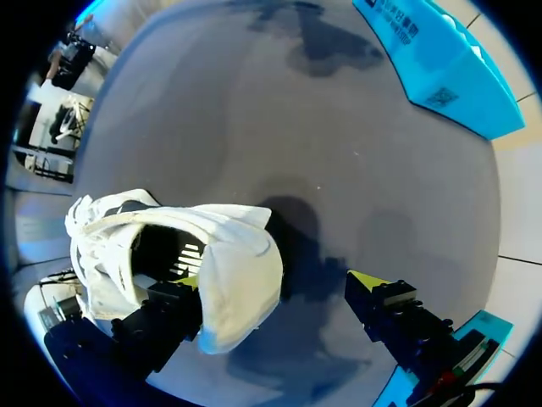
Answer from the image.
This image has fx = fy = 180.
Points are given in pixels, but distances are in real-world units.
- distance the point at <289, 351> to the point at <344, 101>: 12 inches.
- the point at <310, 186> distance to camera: 7 inches.
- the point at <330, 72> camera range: 7 inches.
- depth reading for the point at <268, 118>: 7 inches.
